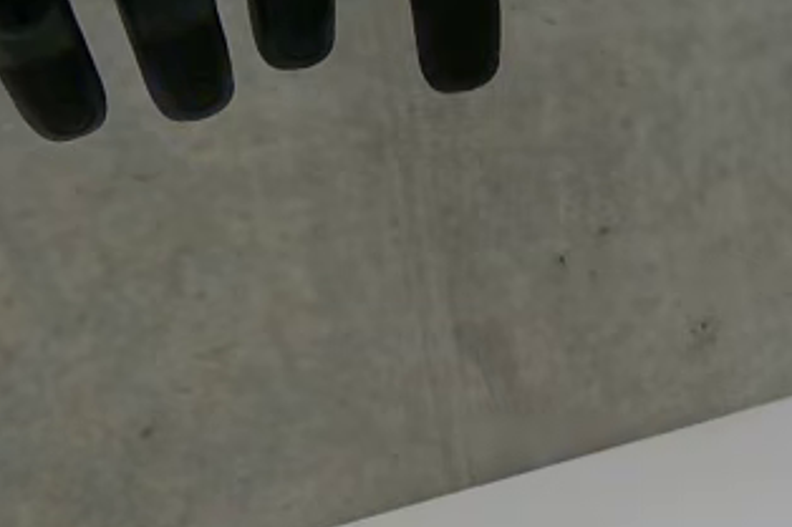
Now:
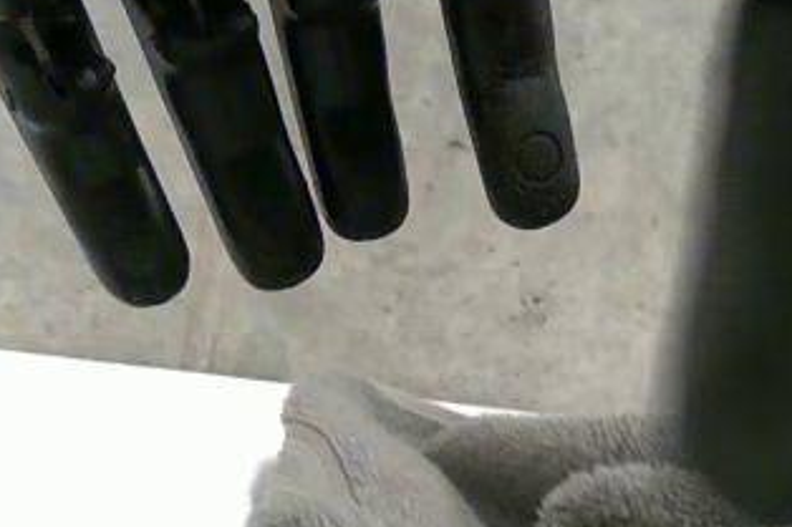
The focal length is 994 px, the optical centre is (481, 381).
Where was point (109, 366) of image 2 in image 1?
[403, 511]
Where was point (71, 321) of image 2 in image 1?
[363, 488]
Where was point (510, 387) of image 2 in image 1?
[703, 401]
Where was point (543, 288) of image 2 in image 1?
[706, 314]
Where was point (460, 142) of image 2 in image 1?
[606, 228]
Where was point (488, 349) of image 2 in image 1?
[676, 379]
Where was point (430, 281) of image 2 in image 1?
[616, 346]
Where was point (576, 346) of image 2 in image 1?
[745, 348]
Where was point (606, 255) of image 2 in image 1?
[749, 266]
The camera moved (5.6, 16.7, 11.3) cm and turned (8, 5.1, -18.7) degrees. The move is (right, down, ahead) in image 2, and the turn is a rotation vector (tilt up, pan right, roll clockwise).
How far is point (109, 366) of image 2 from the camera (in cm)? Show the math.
In image 1: (403, 511)
Lens distortion: small
Corrected for the turn = (403, 511) rotated by (-8, -5.1, 18.7) degrees = (249, 608)
Parallax in y = 608 - 366 = 242 px
Pixels from centre = 608 - 381 = 227 px
Depth = (focal length * move down - pixels from centre * move ahead) / parallax = (994 * 16.7 - 227 * 11.3) / 242 = (16599.8 - 2565.1) / 242 = 14034.7 / 242 = 58.0 cm
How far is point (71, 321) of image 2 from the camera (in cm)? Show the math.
In image 1: (363, 488)
Lens distortion: small
Corrected for the turn = (363, 488) rotated by (-8, -5.1, 18.7) degrees = (217, 572)
Parallax in y = 572 - 321 = 251 px
Pixels from centre = 572 - 381 = 191 px
Depth = (focal length * move down - pixels from centre * move ahead) / parallax = (994 * 16.7 - 191 * 11.3) / 251 = (16599.8 - 2158.3) / 251 = 14441.5 / 251 = 57.5 cm
